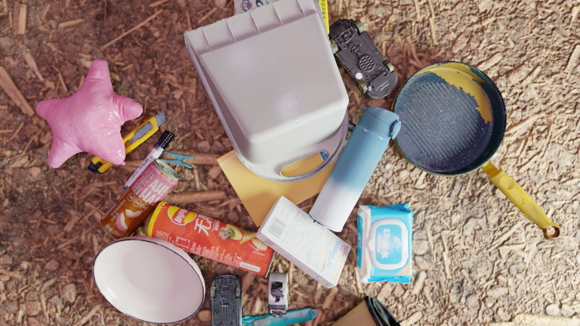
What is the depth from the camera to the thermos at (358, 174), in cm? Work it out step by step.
Edges: (386, 110), (324, 226)
Actual span across the line of sight: about 22.3 cm
Span in the image = sqrt((386 - 324)^2 + (226 - 110)^2) = 132 px
Focal length: about 420 px
Distance from the camera = focal length * actual span / span in the image = 420 * 22.3 / 132 = 71.0 cm
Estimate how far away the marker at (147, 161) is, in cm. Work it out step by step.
Edges: (169, 131), (125, 190)
Actual span across the line of sight: about 13.1 cm
Span in the image = sqrt((169 - 125)^2 + (190 - 131)^2) = 74 px
Distance from the camera = focal length * actual span / span in the image = 420 * 13.1 / 74 = 74.4 cm
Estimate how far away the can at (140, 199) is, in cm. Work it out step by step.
Edges: (170, 166), (108, 235)
Actual span across the line of sight: about 16.1 cm
Span in the image = sqrt((170 - 108)^2 + (235 - 166)^2) = 93 px
Distance from the camera = focal length * actual span / span in the image = 420 * 16.1 / 93 = 72.7 cm
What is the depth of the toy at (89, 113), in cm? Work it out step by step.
Edges: (105, 60), (106, 160)
Actual span across the line of sight: about 17.2 cm
Span in the image = sqrt((106 - 105)^2 + (160 - 60)^2) = 100 px
Distance from the camera = focal length * actual span / span in the image = 420 * 17.2 / 100 = 72.2 cm
